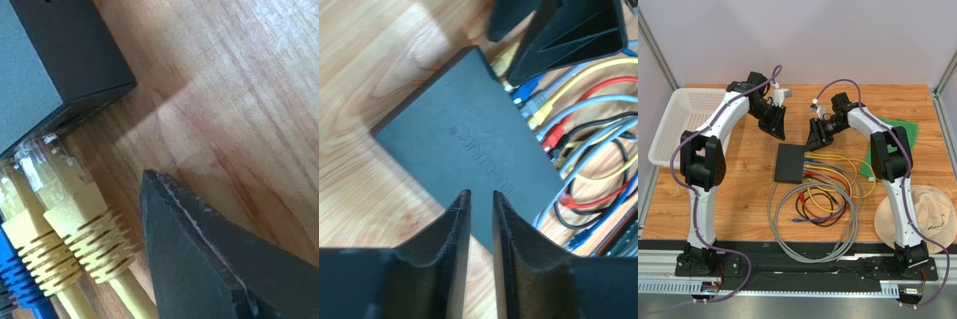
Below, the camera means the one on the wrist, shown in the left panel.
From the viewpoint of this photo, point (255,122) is 13.3 centimetres away.
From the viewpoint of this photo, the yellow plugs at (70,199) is 15.3 centimetres away.
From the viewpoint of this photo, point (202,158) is 14.4 centimetres away.
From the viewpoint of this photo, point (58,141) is 16.8 centimetres away.
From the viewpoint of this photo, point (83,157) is 17.1 centimetres away.
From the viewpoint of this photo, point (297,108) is 12.6 centimetres away.
